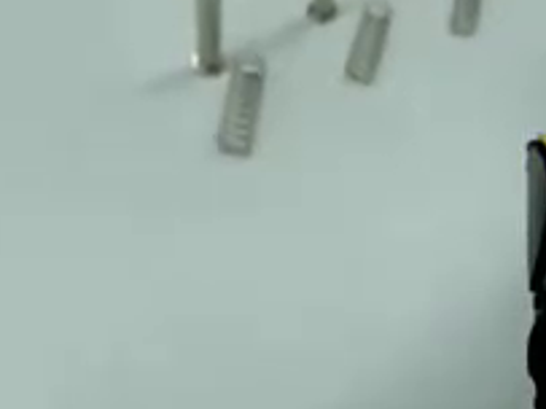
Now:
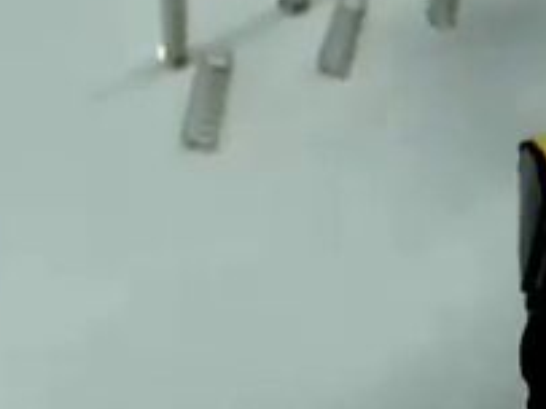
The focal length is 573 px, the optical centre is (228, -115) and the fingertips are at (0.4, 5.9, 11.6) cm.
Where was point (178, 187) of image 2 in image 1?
[208, 190]
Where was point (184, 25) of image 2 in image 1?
[218, 34]
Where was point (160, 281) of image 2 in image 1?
[193, 280]
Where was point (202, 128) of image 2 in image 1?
[236, 132]
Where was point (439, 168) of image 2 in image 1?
[458, 171]
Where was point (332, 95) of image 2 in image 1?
[357, 99]
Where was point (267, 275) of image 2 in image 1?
[297, 273]
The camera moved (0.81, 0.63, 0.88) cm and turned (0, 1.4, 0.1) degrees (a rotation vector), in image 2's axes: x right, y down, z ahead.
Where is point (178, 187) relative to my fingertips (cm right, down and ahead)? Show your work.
Same point in image 1: (208, 190)
Lens distortion: too large to triangulate
Estimated depth ≈ 20.8 cm
Right of the camera ≈ -2.0 cm
Down from the camera ≈ 12.2 cm
Offset = (right, down, depth) - fingertips = (-2.0, 12.2, 20.8) - (0.4, 5.9, 11.6) = (-2.4, 6.3, 9.2) cm
Is that point where the fingertips would close? no
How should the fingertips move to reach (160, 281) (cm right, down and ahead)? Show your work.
Same point in image 1: (193, 280)
Lens distortion: too large to triangulate
Estimated depth ≈ 17.1 cm
Right of the camera ≈ -2.5 cm
Down from the camera ≈ 14.4 cm
Offset = (right, down, depth) - fingertips = (-2.5, 14.4, 17.1) - (0.4, 5.9, 11.6) = (-2.9, 8.5, 5.5) cm
Is that point where the fingertips would close? no
